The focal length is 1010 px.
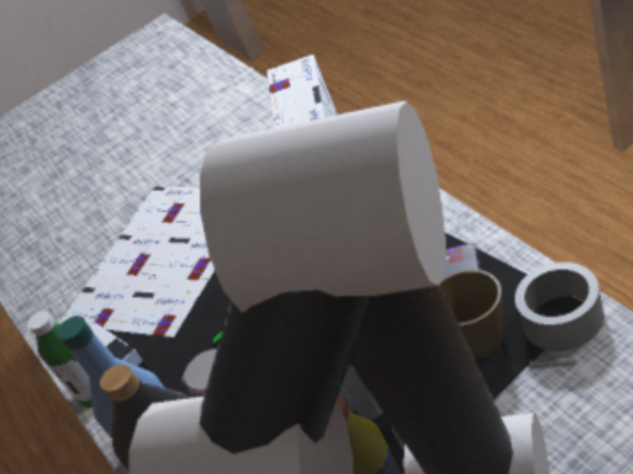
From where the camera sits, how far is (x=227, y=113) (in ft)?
5.817

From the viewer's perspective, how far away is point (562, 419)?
108.0 cm

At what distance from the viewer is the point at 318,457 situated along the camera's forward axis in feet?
2.062

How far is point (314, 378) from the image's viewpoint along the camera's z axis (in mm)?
596

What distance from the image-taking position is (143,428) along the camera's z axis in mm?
649

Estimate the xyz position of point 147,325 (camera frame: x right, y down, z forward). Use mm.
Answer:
(-237, 126, 1436)

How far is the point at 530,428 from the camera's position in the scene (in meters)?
0.853

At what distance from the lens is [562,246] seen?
95.67 inches

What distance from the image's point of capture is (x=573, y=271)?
1.170 m

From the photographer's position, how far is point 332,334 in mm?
585
